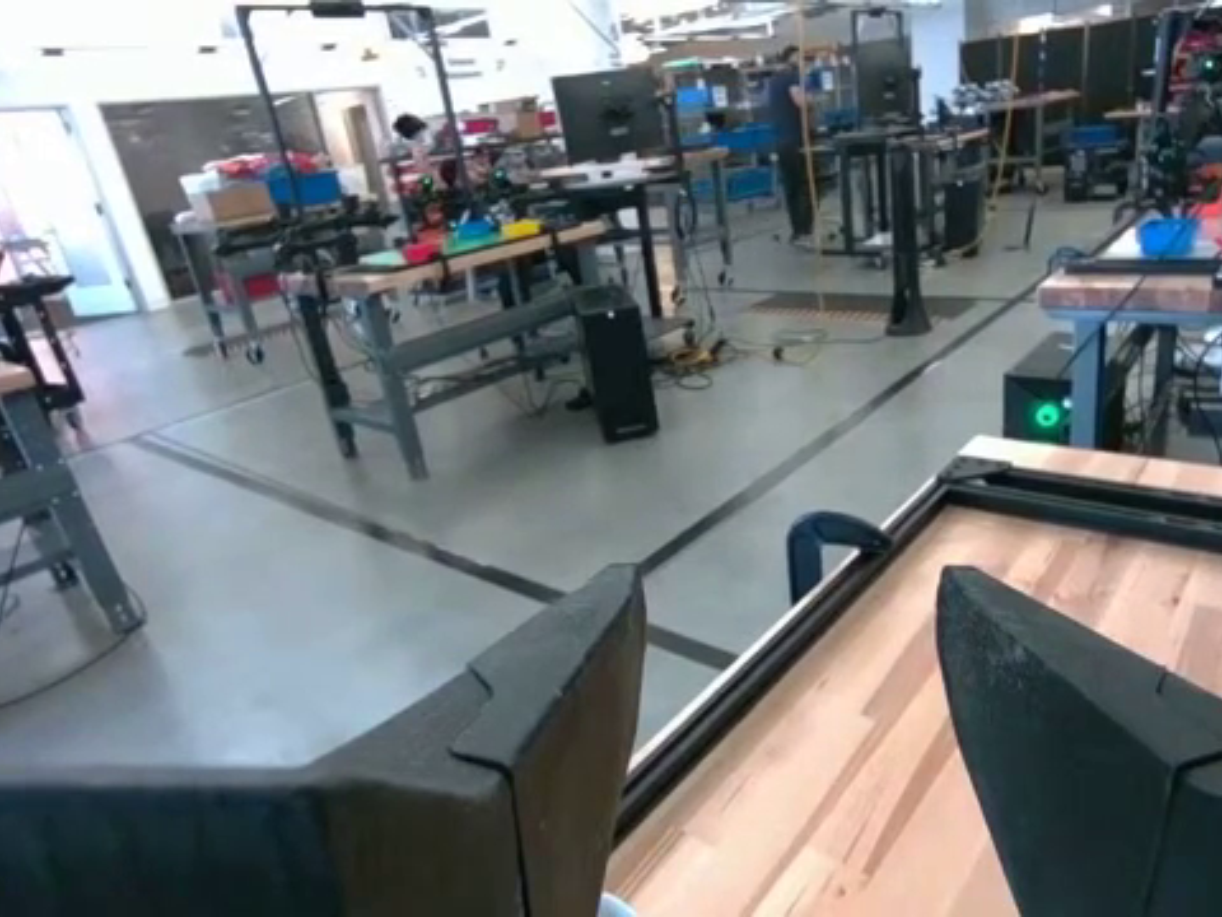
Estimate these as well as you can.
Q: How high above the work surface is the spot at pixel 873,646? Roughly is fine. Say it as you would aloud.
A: Zero centimetres
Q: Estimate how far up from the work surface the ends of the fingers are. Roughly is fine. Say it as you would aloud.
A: Thirty-five centimetres
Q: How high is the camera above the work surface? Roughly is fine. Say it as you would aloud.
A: Forty-one centimetres
